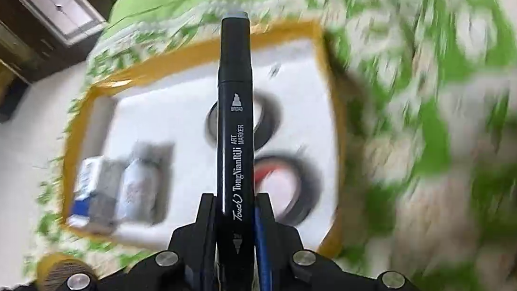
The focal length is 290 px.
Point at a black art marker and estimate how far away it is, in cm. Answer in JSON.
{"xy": [235, 231], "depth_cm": 10.7}
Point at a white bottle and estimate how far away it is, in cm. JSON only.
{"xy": [140, 179], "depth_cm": 25.0}
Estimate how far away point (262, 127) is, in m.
0.242
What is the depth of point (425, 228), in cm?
9.9
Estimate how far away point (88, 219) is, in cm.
25.1
